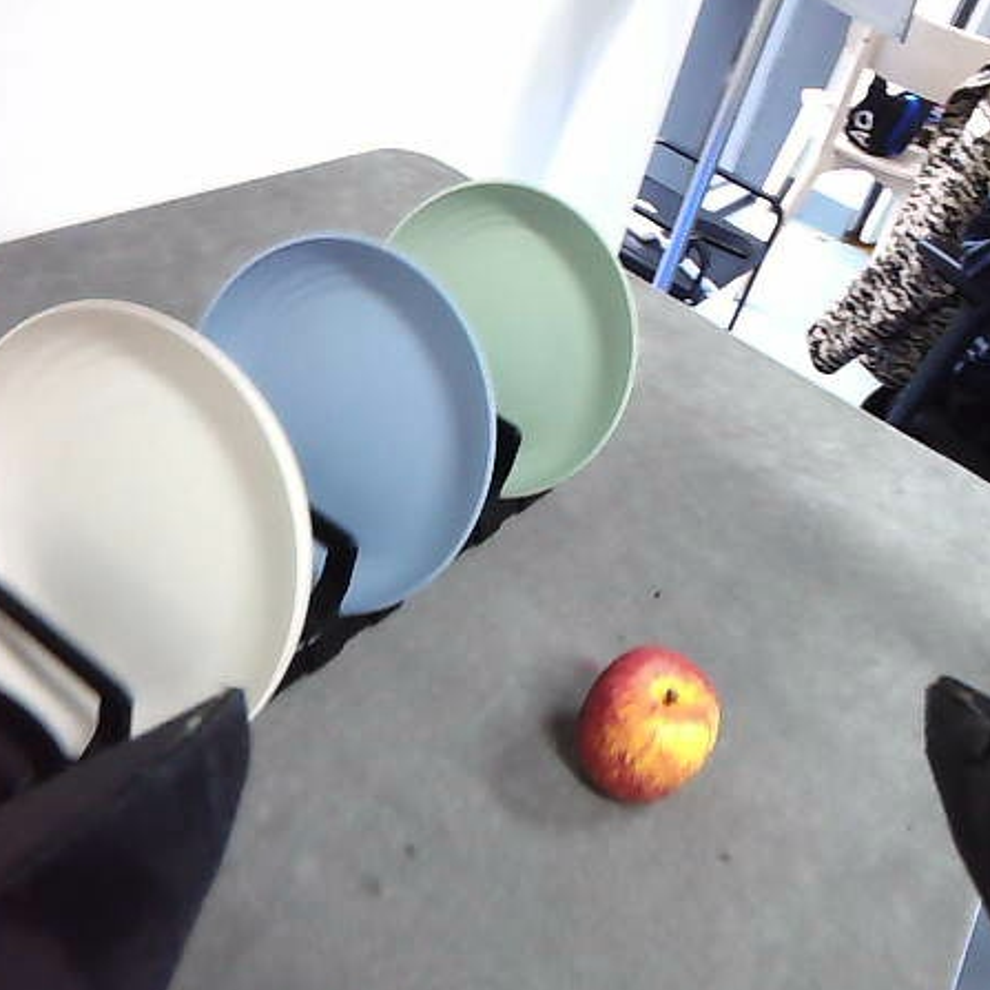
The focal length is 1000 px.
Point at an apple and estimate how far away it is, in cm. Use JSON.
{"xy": [650, 716], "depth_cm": 50.8}
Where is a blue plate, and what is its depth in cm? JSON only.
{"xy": [359, 351], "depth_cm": 55.1}
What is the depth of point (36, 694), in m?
0.465
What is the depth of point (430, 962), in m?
0.444
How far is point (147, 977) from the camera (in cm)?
10.6
